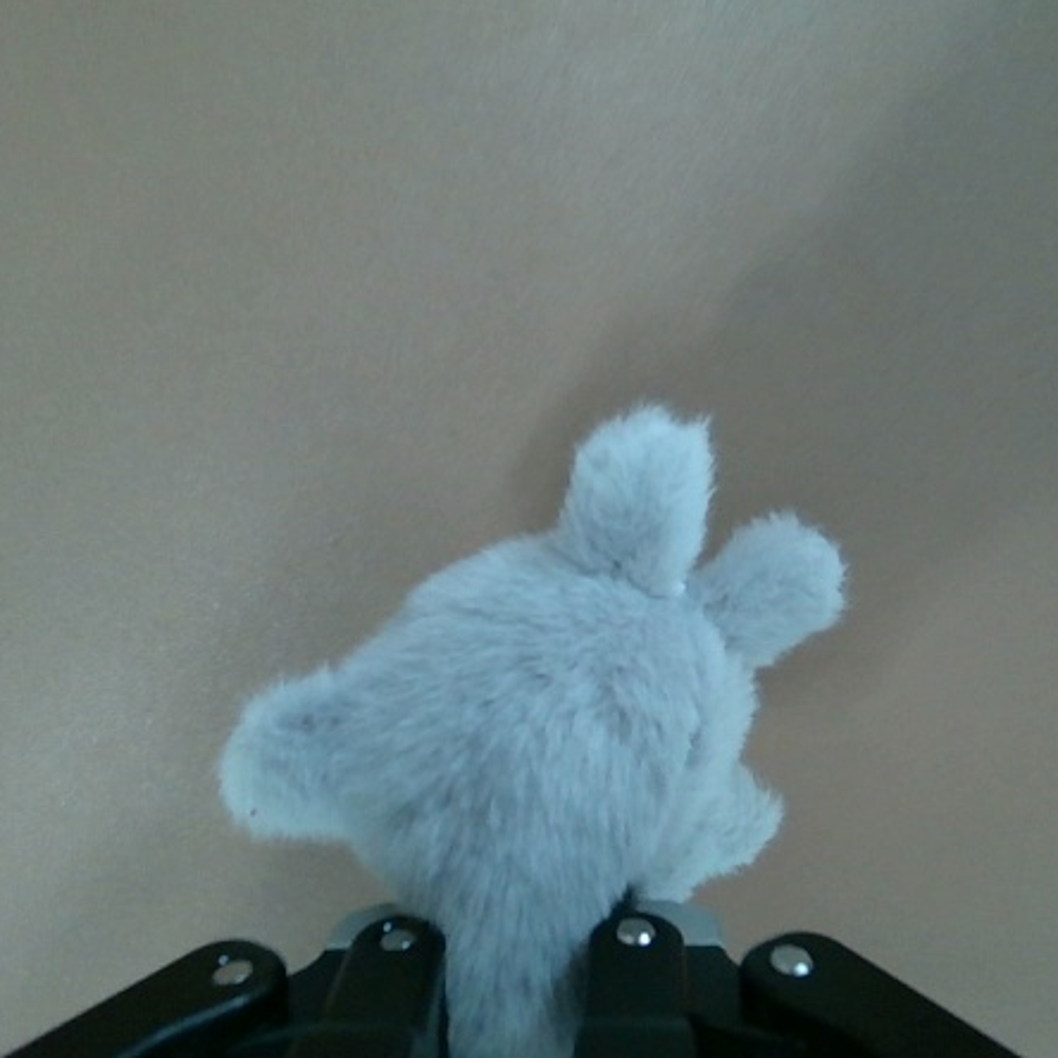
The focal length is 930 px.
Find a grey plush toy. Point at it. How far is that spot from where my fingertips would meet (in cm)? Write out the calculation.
Where the fingertips would meet: at (538, 861), depth ≈ 16.4 cm
Grey plush toy: at (549, 749), depth ≈ 12.5 cm
Ahead = object depth - fingertip depth = 12.5 - 16.4 = -3.9 cm
Right of the fingertips ≈ 0.4 cm
Down from the fingertips ≈ -3.0 cm
Straight-line distance = sqrt(ahead^2 + right^2 + down^2) = sqrt((-3.9)^2 + 0.4^2 + (-3.0)^2) = 4.9 cm
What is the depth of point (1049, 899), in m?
0.237
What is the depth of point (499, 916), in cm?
11.7
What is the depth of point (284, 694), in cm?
14.0
